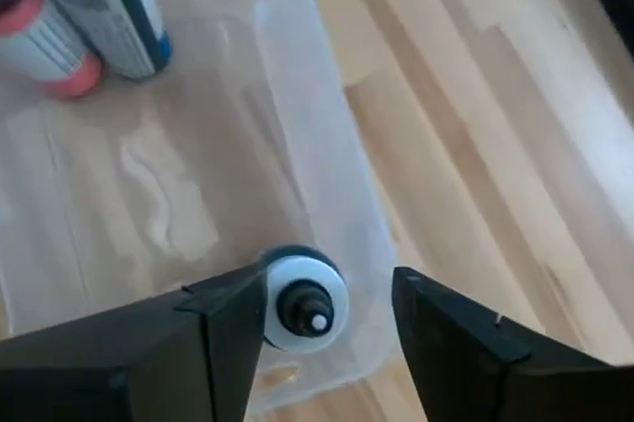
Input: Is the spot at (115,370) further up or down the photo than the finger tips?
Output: down
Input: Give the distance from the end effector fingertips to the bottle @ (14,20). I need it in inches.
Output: 5.5
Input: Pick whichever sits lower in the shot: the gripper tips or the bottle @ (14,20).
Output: the gripper tips
